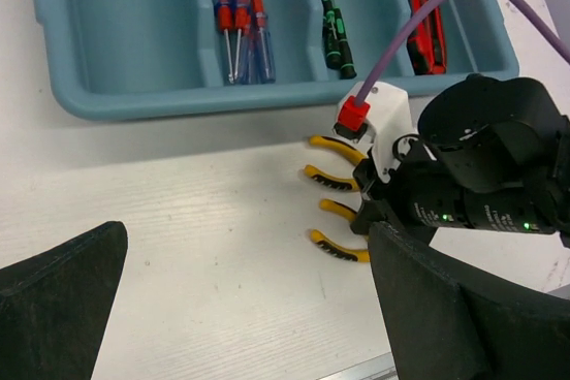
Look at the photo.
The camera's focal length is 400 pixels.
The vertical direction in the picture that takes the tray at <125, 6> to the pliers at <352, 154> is down.
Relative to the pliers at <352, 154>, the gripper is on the left.
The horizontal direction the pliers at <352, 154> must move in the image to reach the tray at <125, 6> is left.
